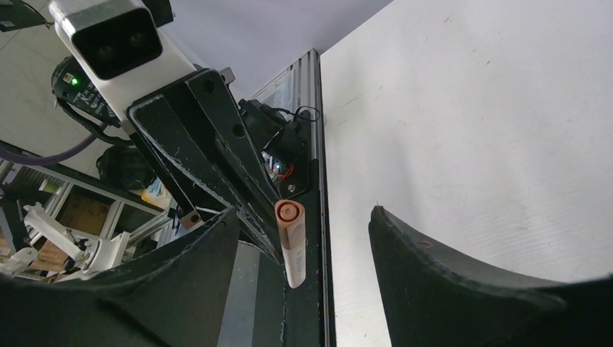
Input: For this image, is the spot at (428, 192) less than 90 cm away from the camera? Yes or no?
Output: Yes
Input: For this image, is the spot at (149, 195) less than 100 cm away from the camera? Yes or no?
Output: No
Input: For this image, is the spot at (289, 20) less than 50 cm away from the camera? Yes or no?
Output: No
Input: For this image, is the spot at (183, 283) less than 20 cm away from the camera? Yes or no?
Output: Yes
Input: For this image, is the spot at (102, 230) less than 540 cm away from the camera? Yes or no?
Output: Yes
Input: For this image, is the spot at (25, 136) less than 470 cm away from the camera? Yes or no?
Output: Yes
